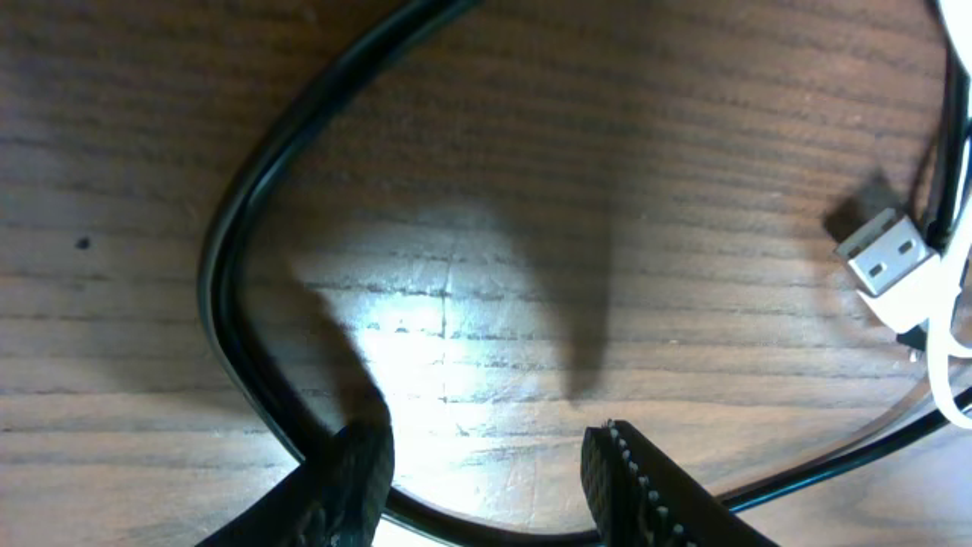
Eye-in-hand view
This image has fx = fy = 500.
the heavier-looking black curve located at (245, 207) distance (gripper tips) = 6.1 cm
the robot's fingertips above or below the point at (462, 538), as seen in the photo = above
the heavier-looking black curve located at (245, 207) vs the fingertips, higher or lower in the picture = higher
